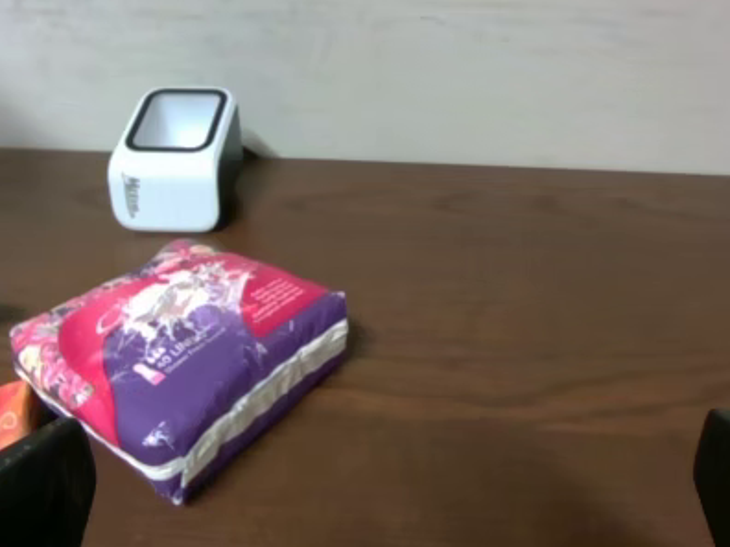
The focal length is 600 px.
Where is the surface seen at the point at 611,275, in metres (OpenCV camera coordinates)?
(0.179, 0.001, 0.427)

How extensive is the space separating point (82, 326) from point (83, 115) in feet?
1.32

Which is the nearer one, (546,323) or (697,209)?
(546,323)

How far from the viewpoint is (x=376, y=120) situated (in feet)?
1.92

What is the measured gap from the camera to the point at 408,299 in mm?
408

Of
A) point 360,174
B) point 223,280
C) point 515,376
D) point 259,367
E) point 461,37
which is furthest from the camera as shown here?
point 360,174

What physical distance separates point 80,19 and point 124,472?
1.493 ft

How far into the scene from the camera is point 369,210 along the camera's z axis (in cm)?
51.5

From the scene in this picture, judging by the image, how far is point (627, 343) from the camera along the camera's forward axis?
36.5 cm

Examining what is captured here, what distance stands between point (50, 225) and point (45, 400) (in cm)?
25.9

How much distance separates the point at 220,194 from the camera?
18.57 inches

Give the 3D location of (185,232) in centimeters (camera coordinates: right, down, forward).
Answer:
(-14.4, -3.3, 48.7)

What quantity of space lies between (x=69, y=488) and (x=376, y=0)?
51.6 centimetres

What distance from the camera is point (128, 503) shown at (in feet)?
0.92

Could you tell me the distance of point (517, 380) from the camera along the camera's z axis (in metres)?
0.34

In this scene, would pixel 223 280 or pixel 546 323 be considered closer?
pixel 223 280

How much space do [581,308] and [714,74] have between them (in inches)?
11.72

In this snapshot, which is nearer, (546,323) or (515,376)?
(515,376)

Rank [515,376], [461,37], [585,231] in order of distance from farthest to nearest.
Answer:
[461,37] > [585,231] > [515,376]

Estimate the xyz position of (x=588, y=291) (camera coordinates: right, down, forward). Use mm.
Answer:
(157, 13, 412)

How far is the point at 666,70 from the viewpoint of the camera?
1.733ft

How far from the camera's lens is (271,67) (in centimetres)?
56.6

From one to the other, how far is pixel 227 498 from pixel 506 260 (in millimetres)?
262
